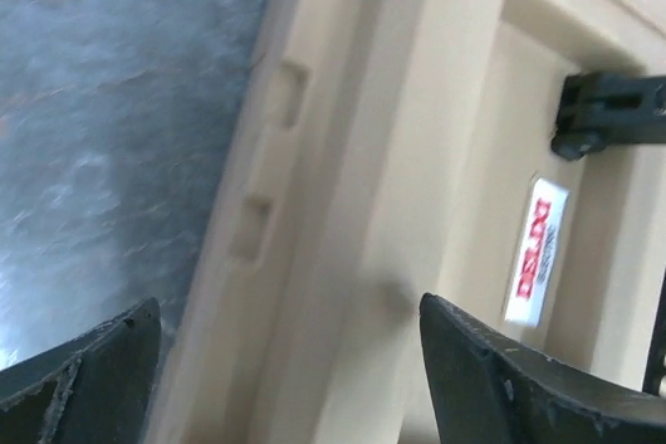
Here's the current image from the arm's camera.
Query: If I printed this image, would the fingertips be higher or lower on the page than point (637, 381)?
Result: In the image, the fingertips appear higher than point (637, 381).
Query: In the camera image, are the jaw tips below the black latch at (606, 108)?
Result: Yes.
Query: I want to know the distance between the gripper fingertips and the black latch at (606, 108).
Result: The black latch at (606, 108) is 14.9 centimeters away.
